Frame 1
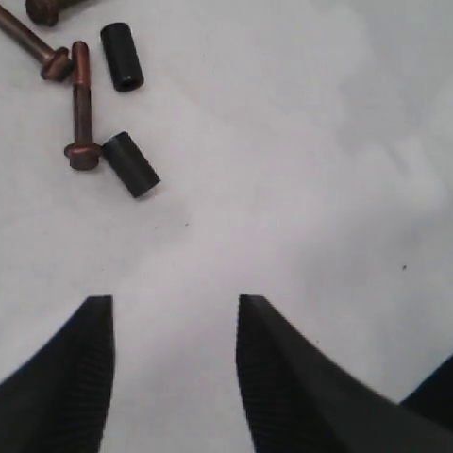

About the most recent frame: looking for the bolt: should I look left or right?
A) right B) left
B) left
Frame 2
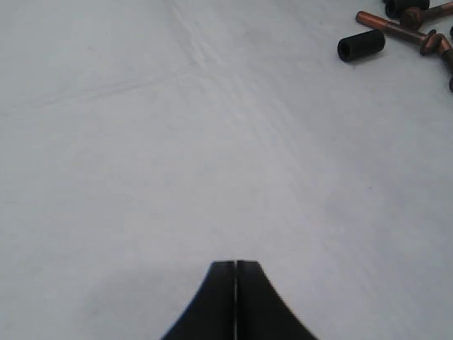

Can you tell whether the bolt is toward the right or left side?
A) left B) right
B) right
